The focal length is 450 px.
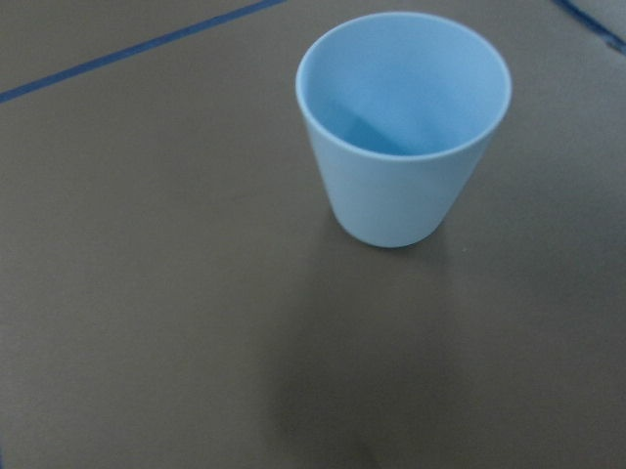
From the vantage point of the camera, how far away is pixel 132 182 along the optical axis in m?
0.26

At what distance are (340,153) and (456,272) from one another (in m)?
0.10

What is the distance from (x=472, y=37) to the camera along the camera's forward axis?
17.1cm

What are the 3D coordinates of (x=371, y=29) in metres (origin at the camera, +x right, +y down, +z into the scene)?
(0.023, -0.084, 0.185)

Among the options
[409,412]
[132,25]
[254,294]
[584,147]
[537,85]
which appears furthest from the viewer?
[132,25]

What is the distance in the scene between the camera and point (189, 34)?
1.045ft

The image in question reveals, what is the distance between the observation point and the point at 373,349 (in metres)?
0.20

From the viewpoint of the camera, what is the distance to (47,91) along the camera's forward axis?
30.1 centimetres

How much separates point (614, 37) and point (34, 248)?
0.37 meters

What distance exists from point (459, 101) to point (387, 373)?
4.74 inches

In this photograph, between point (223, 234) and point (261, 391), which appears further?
point (223, 234)

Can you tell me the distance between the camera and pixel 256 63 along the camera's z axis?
0.982 ft

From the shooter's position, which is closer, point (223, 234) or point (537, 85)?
point (223, 234)

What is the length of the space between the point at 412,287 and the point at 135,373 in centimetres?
13.2

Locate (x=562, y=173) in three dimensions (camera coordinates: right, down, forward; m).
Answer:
(0.132, -0.034, 0.240)

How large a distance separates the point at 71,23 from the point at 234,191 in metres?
0.21

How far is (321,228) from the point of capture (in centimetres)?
23.4

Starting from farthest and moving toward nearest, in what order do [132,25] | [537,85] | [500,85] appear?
[132,25] > [537,85] > [500,85]

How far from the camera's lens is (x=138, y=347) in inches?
8.27

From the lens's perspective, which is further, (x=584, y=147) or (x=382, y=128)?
(x=584, y=147)

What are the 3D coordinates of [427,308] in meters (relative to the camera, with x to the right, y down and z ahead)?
(0.053, 0.033, 0.209)

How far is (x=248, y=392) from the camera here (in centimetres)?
19.6

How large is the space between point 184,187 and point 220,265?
55 millimetres
